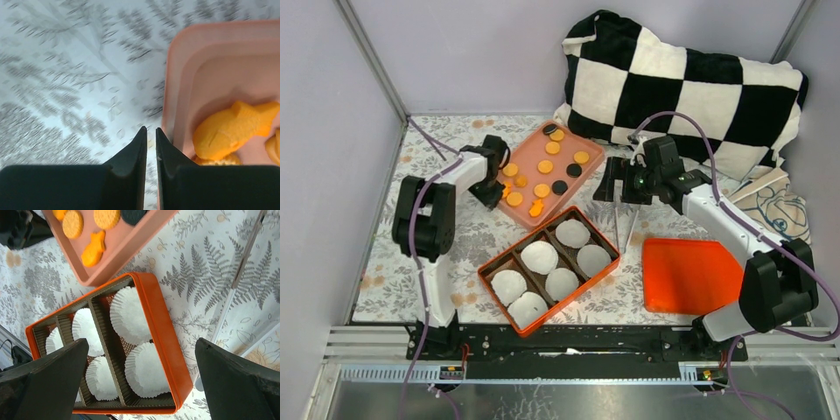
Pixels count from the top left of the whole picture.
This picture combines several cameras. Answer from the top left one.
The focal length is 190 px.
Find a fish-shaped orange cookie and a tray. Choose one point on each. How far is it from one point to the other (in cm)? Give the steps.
Fish-shaped orange cookie: pixel (231, 128), depth ≈ 13.1 cm
Tray: pixel (240, 69), depth ≈ 12.8 cm
Offset across the image ≈ 4.0 cm
Depth offset = 13.1 - 12.8 = 0.3 cm
Distance = √(offset across the image² + depth offset²) = √(4.0² + 0.3²) = 4.0 cm
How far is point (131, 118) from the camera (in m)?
0.155
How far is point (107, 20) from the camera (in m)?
0.120
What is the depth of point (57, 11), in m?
0.117
